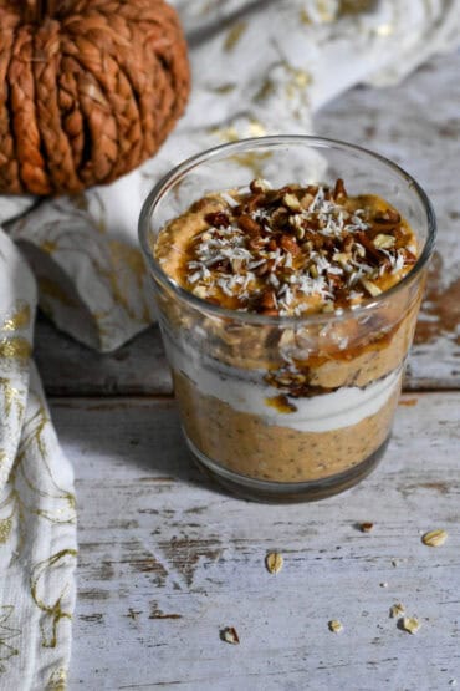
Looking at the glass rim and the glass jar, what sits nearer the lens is the glass jar.
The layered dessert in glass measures 7 centimeters across.
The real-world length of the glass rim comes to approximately 9 centimeters.
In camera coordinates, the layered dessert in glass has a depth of 39 centimeters.
